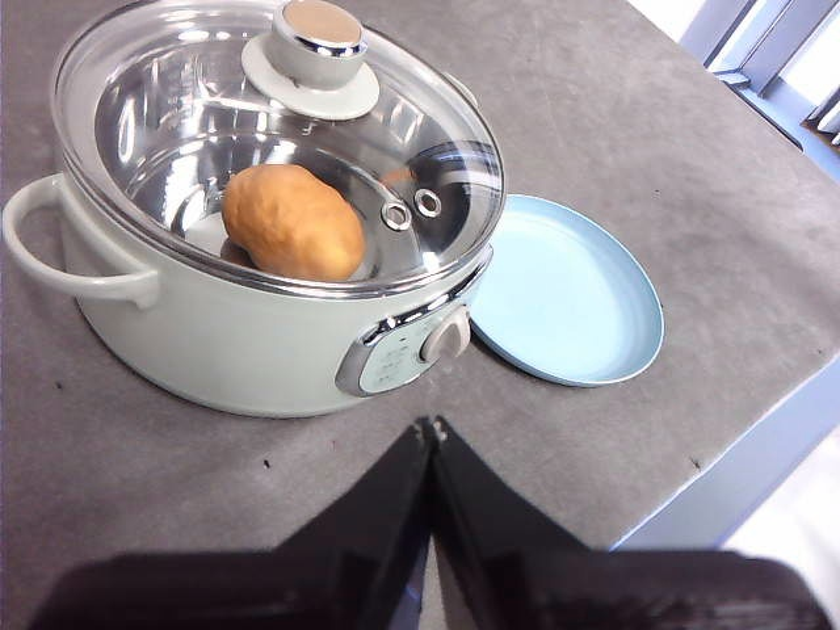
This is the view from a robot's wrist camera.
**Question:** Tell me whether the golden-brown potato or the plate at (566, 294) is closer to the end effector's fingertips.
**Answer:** golden-brown potato

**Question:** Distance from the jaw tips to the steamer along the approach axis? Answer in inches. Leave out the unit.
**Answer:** 5.3

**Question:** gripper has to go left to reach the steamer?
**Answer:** yes

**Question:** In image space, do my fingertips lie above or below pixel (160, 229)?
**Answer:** below

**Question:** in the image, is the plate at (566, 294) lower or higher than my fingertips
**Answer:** higher

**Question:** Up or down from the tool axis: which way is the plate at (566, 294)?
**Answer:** down

